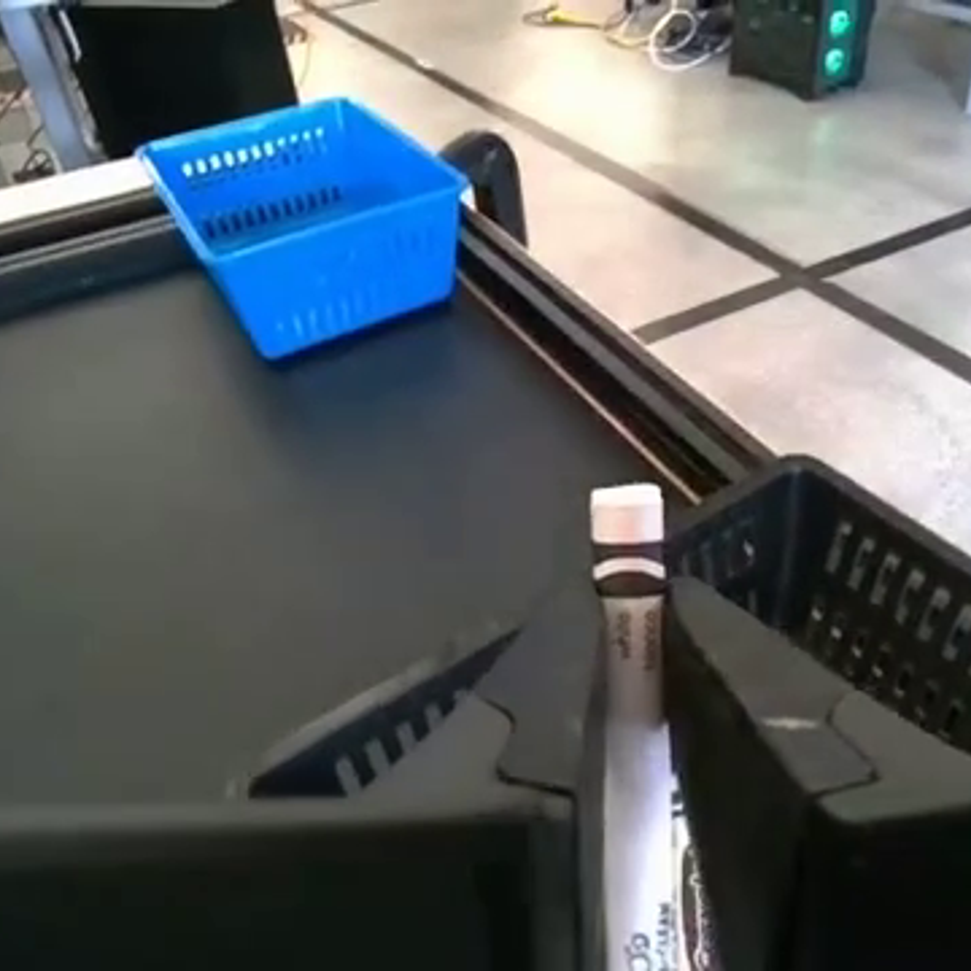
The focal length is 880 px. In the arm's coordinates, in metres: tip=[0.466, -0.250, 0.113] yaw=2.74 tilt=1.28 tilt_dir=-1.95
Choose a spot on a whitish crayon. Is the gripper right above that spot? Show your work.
Whitish crayon: pixel (629, 583)
Going straight down, the gripper lands at: (636, 636)
Error right in the image ≈ -0.001 m
Error up in the image ≈ -0.001 m
Image right, in the arm's axes = (cos(yaw), sin(yaw)) = (cos(2.74), sin(2.74)) = (-0.920, 0.391)
Image up, in the arm's axes = (-sin(yaw), cos(yaw)) = (-0.391, -0.920)
Move = error right × image right + error up × image up = -0.001 × (-0.920, 0.391) + (-0.001) × (-0.391, -0.920) = (0.001, 0.001) m
Goal = tip + move = (0.466, -0.250) + (0.001, 0.001) = (0.467, -0.249) m
Distance to move = √(0.001² + 0.001²) = 0.001 m
Lined up (within 0.02 m)? 0.001 < 0.02, so yes
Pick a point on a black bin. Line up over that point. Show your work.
Black bin: pixel (958, 648)
Going straight down, the gripper lands at: (636, 636)
Error right in the image ≈ 0.076 m
Error up in the image ≈ 0.059 m
Image right, in the arm's axes = (cos(yaw), sin(yaw)) = (cos(2.74), sin(2.74)) = (-0.920, 0.391)
Image up, in the arm's axes = (-sin(yaw), cos(yaw)) = (-0.391, -0.920)
Move = error right × image right + error up × image up = 0.076 × (-0.920, 0.391) + 0.059 × (-0.391, -0.920) = (-0.093, -0.025) m
Goal = tip + move = (0.466, -0.250) + (-0.093, -0.025) = (0.373, -0.275) m
Distance to move = √((-0.093)² + (-0.025)²) = 0.096 m
Lined up before moving (within 0.02 m)? 0.096 ≥ 0.02, so no
